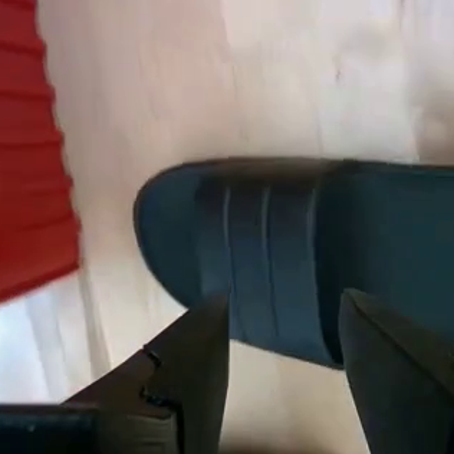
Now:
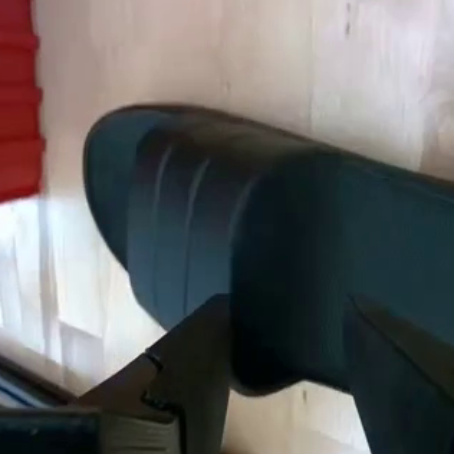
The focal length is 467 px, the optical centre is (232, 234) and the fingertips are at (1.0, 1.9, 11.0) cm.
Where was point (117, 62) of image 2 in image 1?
[141, 138]
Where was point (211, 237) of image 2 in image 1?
[291, 254]
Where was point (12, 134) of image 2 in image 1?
[52, 219]
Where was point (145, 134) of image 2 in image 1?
[200, 182]
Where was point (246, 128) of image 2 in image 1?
[281, 162]
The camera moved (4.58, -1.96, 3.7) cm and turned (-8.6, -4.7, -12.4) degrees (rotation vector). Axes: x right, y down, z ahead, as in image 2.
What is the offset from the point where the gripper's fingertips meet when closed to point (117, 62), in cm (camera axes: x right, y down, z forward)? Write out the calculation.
Same point in image 1: (141, 138)
Lens distortion: small
Corrected for the turn = (141, 138) rotated by (8.6, 4.7, 12.4) degrees = (208, 50)
Shift in x = 208 - 117 = 91 px
Pixels from centre = 208 - 232 = -24 px
Depth = (focal length * move right - pixels from centre * move ahead) / shift = (467 * 4.58 - (-24) * 3.7) / 91 = (2138.86 - (-88.8)) / 91 = 2227.66 / 91 = 24.5 cm
Right of the camera = (x - centre x) * depth / focal length = (117 - 232) * 24.5 / 467 = -6.0 cm
Down from the camera = (y - centre y) * depth / focal length = (62 - 234) * 24.5 / 467 = -9.0 cm
From the fingertips = (right, down, depth) - fingertips = (-6.0, -9.0, 24.5) - (1.0, 1.9, 11.0) = (-7.0, -10.9, 13.5) cm
Would the fingertips close on that exact spot? no
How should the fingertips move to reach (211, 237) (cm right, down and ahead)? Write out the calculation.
Same point in image 1: (291, 254)
Lens distortion: small
Corrected for the turn = (291, 254) rotated by (8.6, 4.7, 12.4) degrees = (332, 201)
Shift in x = 332 - 211 = 121 px
Pixels from centre = 332 - 232 = 100 px
Depth = (focal length * move right - pixels from centre * move ahead) / shift = (467 * 4.58 - 100 * 3.7) / 121 = (2138.86 - 370) / 121 = 1768.86 / 121 = 14.6 cm
Right of the camera = (x - centre x) * depth / focal length = (211 - 232) * 14.6 / 467 = -0.7 cm
Down from the camera = (y - centre y) * depth / focal length = (237 - 234) * 14.6 / 467 = 0.1 cm
From the fingertips = (right, down, depth) - fingertips = (-0.7, 0.1, 14.6) - (1.0, 1.9, 11.0) = (-1.7, -1.8, 3.6) cm
Would the fingertips close on that exact spot? no
